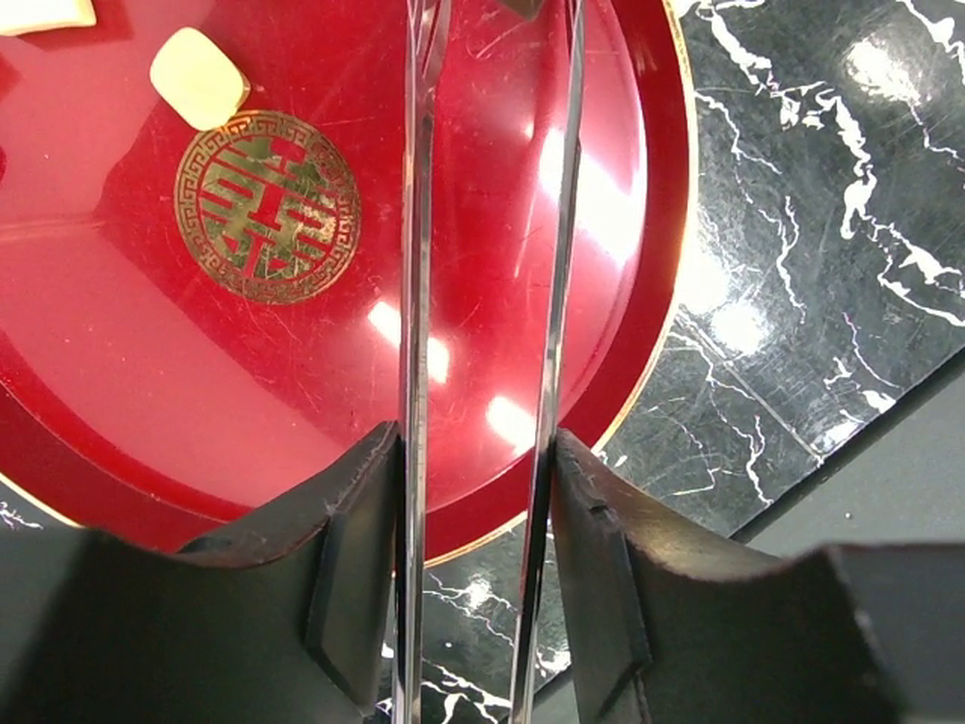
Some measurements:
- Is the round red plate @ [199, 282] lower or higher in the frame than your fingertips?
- higher
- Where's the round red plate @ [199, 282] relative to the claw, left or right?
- left
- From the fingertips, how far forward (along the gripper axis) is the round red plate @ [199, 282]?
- about 9.0 centimetres
